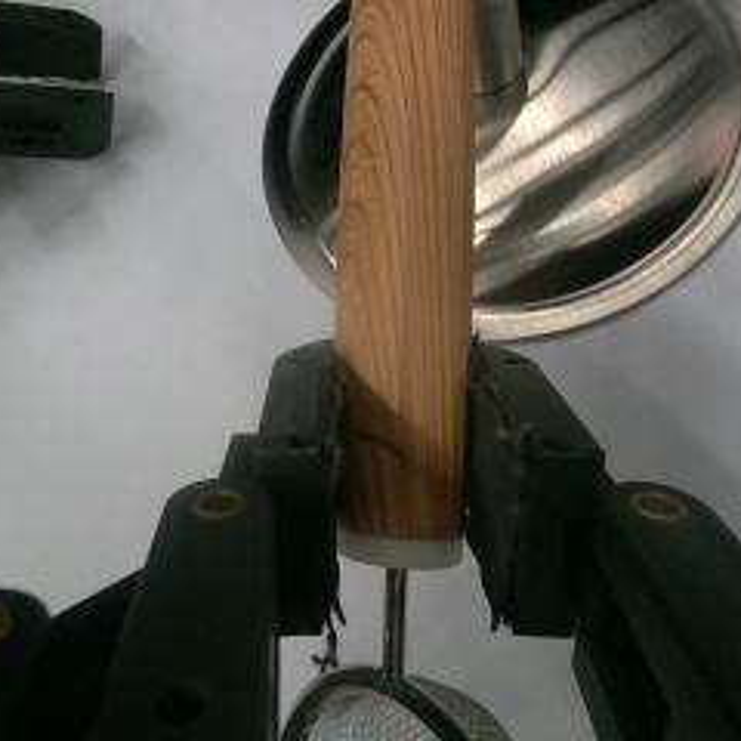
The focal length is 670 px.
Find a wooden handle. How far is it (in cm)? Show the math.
Location: (409, 115)
Endpoints: (339, 282), (471, 284)
Apparent size = sqrt((471 - 339)^2 + (284 - 282)^2) = 132 px
Actual size: about 2.0 cm
Depth = focal length * actual size / apparent size = 670 * 2.0 / 132 = 10.2 cm
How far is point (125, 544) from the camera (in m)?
0.197
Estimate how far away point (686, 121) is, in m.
0.178
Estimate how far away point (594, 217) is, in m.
0.178
